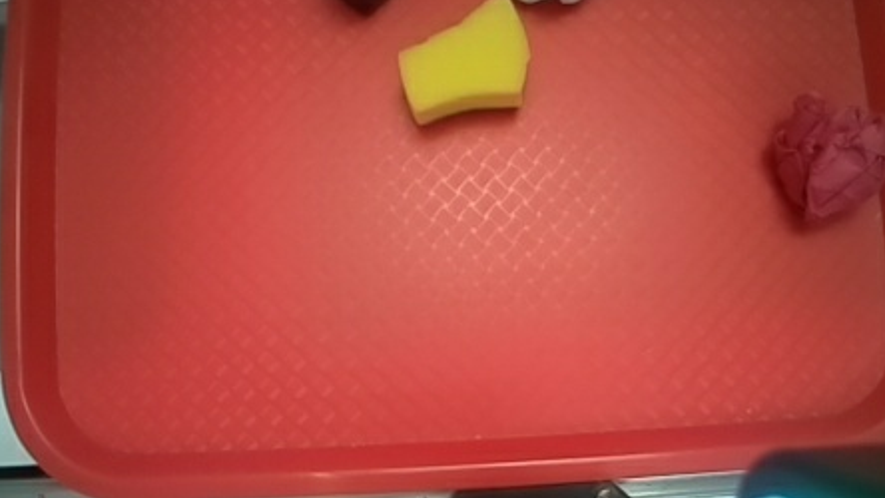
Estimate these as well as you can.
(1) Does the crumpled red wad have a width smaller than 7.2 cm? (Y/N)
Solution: Y
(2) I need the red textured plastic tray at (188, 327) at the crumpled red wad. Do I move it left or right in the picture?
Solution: right
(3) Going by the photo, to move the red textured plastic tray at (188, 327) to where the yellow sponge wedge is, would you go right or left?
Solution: right
